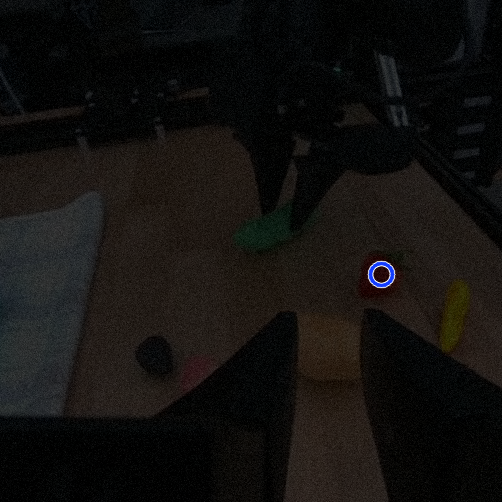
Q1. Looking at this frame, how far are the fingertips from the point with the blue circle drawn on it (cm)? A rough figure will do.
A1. I'd put it at 23 centimetres.

